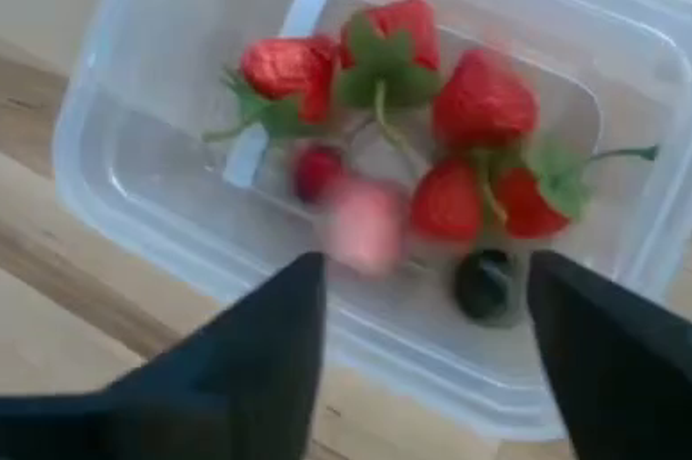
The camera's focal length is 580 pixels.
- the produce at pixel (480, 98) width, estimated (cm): 3.0
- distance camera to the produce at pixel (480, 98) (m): 0.172
